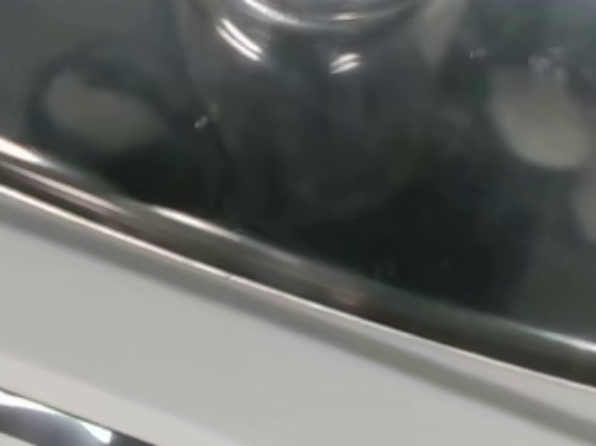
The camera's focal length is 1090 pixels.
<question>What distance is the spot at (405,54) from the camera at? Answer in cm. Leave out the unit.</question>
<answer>15.5</answer>
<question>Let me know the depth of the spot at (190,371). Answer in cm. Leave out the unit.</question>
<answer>15.8</answer>
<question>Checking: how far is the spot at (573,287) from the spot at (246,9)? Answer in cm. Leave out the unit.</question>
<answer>6.0</answer>
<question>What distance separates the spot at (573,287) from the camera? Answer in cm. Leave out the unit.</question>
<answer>14.5</answer>
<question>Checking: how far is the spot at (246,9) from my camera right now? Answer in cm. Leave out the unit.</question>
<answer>15.7</answer>
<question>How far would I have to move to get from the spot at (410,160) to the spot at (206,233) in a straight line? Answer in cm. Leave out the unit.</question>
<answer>3.0</answer>
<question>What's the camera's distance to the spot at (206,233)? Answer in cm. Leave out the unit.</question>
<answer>14.6</answer>
